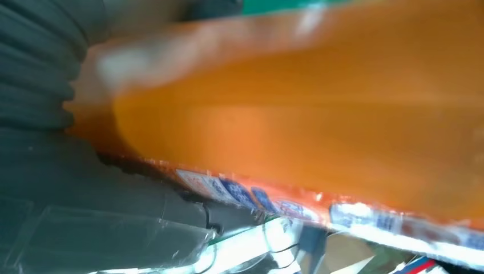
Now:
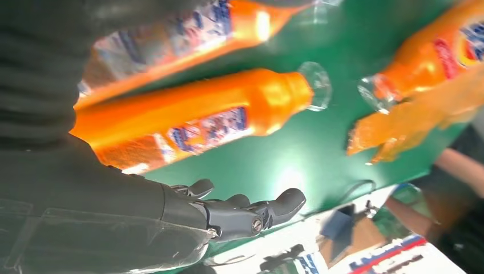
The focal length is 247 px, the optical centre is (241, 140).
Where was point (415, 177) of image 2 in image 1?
hidden
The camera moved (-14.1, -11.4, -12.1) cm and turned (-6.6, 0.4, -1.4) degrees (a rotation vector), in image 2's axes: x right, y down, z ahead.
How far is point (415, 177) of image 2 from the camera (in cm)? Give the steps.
Match in image 1: hidden, so can't triangulate
Depth ≈ 84.1 cm
